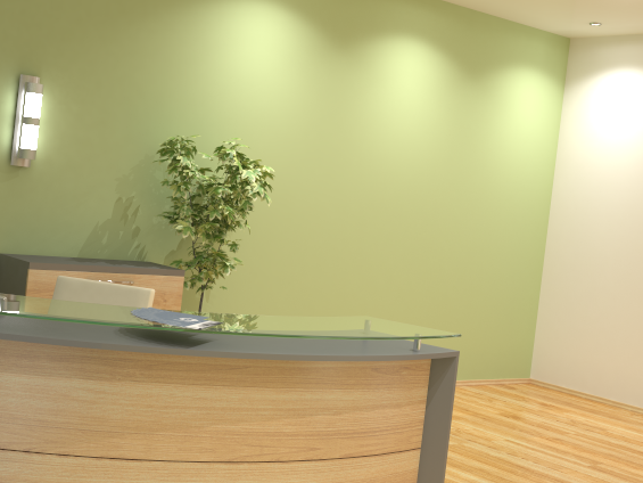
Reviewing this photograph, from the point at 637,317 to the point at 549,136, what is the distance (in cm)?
190

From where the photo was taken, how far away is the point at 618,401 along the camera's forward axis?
9.25 m

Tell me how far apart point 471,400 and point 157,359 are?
6067 mm

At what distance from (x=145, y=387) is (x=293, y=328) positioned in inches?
20.2

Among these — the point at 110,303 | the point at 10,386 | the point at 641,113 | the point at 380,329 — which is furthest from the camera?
the point at 641,113

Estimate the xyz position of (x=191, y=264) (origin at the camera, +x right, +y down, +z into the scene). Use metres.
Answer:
(-0.90, 0.16, 6.99)

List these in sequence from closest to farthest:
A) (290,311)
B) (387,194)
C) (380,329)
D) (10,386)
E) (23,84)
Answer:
(10,386), (380,329), (23,84), (290,311), (387,194)

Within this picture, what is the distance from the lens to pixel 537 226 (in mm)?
9816

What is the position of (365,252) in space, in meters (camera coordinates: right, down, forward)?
(0.36, 0.09, 8.41)

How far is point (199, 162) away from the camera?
7244mm

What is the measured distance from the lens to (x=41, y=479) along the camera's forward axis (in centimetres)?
290

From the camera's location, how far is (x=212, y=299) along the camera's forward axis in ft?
24.4

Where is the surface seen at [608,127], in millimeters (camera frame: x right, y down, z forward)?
(2636, -1058, 9475)

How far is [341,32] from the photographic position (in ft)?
26.2

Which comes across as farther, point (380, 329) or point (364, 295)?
point (364, 295)

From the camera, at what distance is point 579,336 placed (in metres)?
9.59

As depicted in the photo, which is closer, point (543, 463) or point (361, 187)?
point (543, 463)

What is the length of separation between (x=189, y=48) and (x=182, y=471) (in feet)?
15.1

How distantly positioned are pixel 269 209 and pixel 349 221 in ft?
2.76

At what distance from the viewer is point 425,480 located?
3598 mm

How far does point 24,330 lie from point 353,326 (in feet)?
3.66

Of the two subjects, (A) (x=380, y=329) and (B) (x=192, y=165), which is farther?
(B) (x=192, y=165)

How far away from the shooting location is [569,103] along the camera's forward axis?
9.81 m
